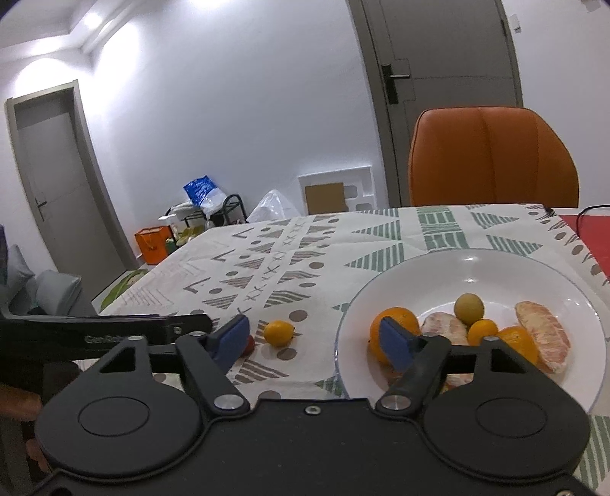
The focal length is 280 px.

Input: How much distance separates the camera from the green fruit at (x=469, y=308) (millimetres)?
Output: Approximately 202 mm
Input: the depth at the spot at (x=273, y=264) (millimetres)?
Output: Approximately 388 mm
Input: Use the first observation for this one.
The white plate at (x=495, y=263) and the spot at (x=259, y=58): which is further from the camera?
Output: The spot at (x=259, y=58)
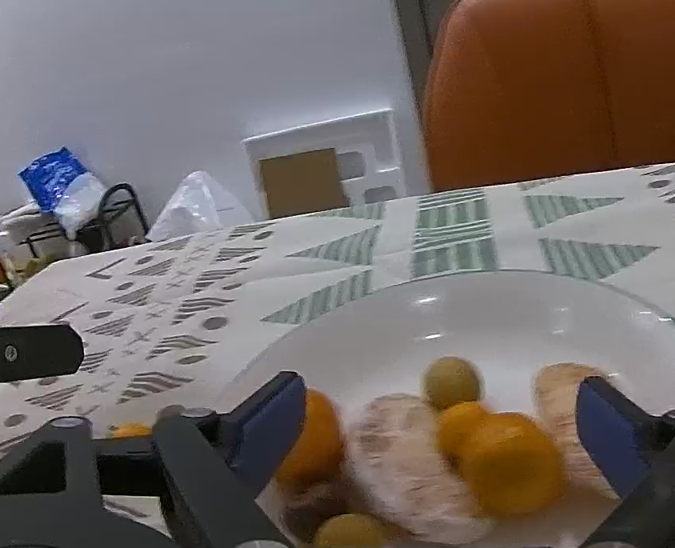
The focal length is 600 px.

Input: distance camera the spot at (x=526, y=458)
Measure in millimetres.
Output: Approximately 194 mm
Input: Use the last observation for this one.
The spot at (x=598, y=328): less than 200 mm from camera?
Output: No
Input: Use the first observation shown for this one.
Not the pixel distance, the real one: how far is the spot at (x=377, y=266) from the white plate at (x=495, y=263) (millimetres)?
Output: Approximately 137 mm
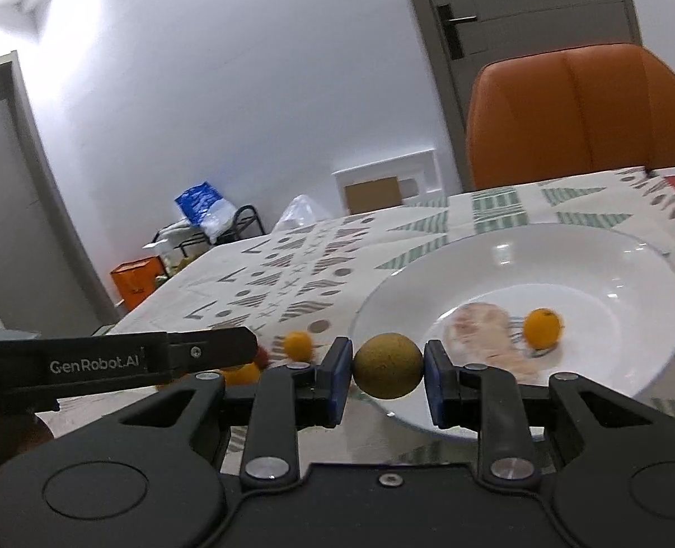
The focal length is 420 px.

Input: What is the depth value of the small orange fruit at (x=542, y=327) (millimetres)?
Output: Approximately 223 mm
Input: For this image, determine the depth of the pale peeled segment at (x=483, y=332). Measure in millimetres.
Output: Approximately 245 mm
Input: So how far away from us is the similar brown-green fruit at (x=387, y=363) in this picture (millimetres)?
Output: Approximately 121 mm
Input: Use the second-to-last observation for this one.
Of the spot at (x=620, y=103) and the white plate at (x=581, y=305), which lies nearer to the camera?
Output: The white plate at (x=581, y=305)
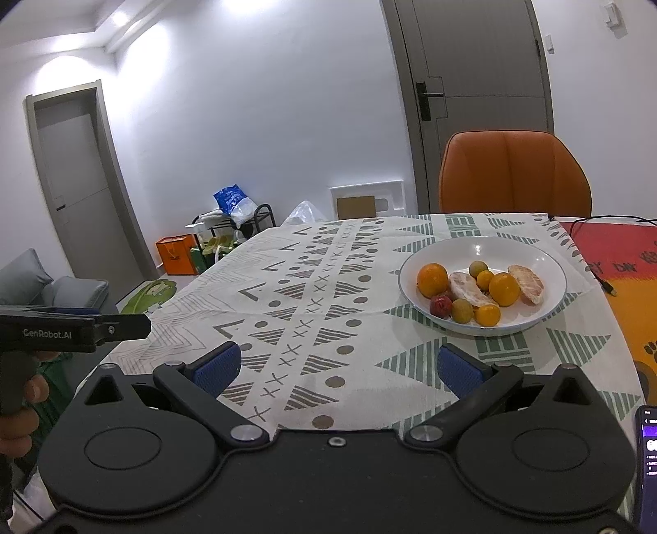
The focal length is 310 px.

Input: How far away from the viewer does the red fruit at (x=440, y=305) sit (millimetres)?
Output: Approximately 306 mm
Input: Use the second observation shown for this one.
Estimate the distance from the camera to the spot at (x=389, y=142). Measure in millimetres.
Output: Approximately 1701 mm
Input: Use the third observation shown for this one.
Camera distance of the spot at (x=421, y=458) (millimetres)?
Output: Approximately 202 mm
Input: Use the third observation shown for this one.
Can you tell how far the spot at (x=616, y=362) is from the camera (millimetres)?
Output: Approximately 190 mm
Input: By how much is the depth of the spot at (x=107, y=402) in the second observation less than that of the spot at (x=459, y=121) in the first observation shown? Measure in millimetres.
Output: 244 mm
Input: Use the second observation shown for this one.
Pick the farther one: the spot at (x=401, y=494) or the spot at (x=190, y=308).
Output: The spot at (x=190, y=308)
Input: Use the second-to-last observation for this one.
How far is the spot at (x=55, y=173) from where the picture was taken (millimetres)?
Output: Approximately 2284 mm
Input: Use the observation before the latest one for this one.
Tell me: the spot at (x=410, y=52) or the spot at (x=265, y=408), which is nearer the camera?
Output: The spot at (x=265, y=408)
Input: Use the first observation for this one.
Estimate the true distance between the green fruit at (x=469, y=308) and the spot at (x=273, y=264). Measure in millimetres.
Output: Approximately 261 mm
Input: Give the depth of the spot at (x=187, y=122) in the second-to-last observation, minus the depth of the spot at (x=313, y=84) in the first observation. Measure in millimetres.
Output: 524 mm
